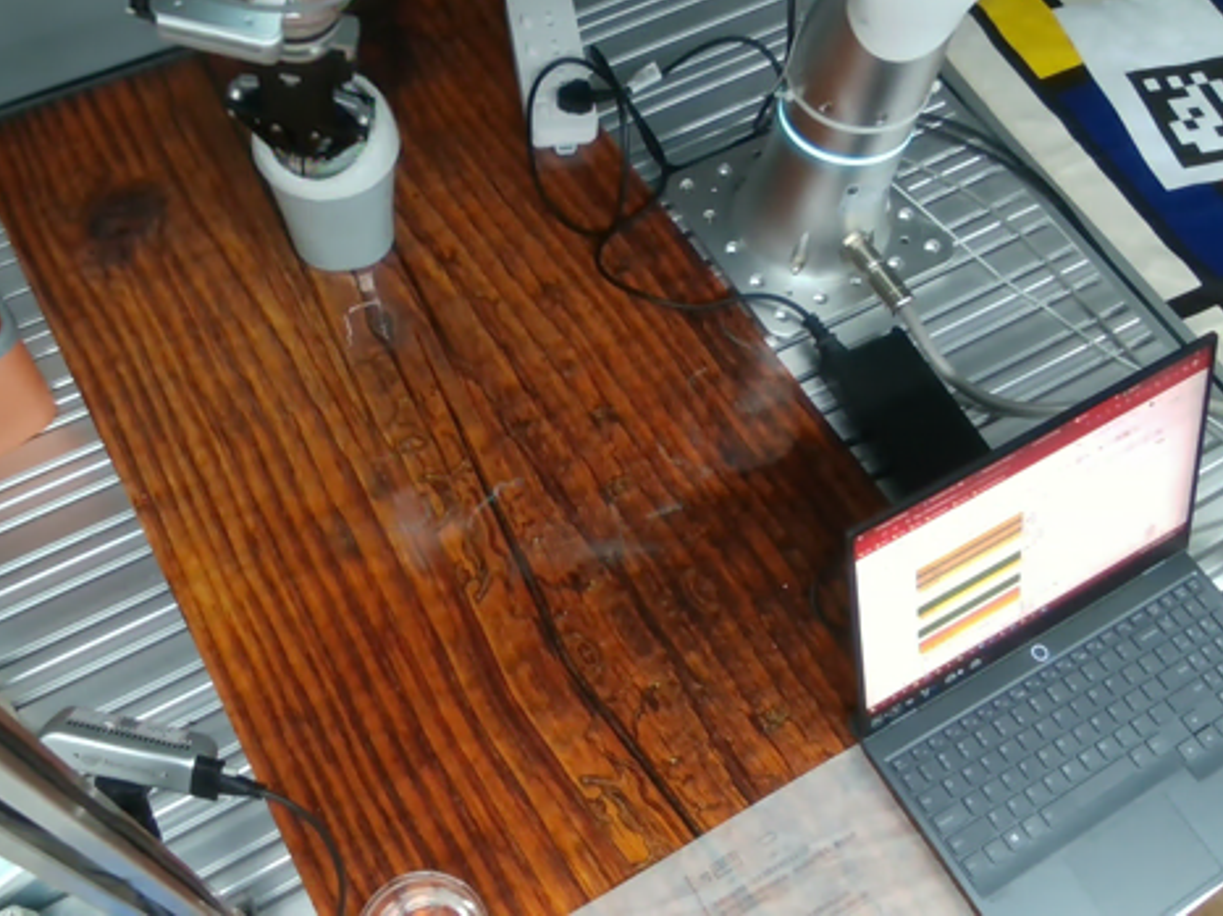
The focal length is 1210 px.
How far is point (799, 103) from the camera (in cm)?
106.2
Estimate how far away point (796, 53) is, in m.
1.05
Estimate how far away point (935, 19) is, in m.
0.94
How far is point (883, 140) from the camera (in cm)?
106.0
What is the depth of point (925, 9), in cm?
92.3
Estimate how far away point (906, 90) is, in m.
1.01
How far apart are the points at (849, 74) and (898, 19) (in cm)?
7.2
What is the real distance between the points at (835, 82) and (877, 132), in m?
0.07
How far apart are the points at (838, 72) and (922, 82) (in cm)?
7.4
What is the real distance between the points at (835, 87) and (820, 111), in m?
0.03
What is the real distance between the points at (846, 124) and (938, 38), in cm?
10.7
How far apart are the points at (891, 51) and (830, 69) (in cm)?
5.6
